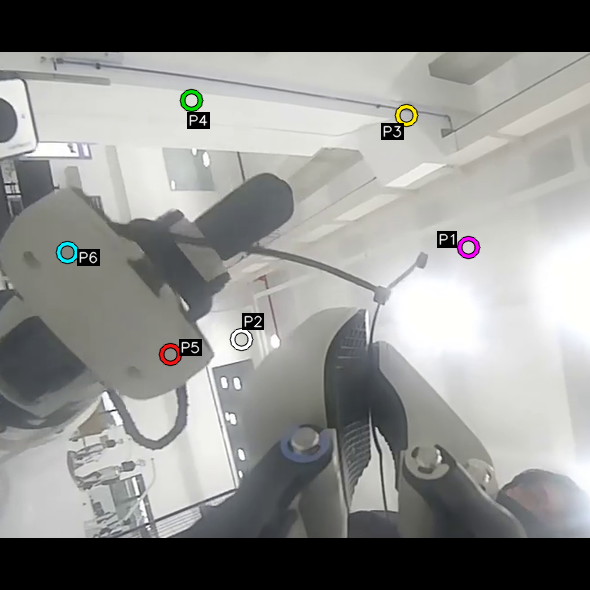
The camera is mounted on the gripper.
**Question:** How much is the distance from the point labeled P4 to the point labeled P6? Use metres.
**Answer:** 5.28

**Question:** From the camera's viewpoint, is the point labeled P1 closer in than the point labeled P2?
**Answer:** Yes

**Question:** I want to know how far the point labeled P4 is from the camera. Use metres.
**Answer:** 4.95

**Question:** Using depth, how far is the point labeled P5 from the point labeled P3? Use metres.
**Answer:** 6.91

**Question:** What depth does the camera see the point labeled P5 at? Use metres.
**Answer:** 0.16

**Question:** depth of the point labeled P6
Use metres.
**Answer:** 0.15

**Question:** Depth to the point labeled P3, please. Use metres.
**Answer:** 6.34

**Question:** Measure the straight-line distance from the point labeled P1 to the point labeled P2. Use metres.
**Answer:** 5.09

